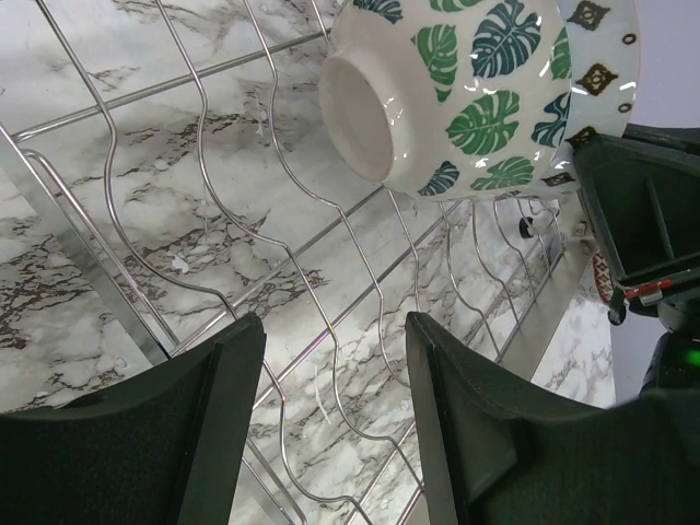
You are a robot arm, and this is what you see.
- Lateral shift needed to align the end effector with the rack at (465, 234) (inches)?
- right by 4.2 inches
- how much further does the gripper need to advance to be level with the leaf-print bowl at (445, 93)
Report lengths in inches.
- 2.4 inches
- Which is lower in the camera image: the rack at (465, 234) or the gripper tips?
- the gripper tips
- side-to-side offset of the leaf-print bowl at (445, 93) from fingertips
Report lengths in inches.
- right by 1.6 inches
